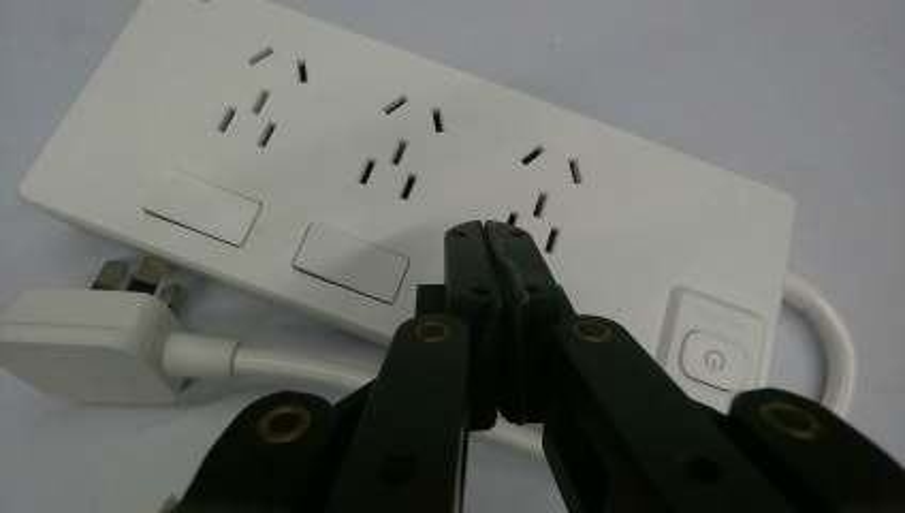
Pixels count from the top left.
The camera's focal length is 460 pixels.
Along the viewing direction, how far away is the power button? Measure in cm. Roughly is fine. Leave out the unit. 12
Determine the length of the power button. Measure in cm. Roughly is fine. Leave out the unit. 2
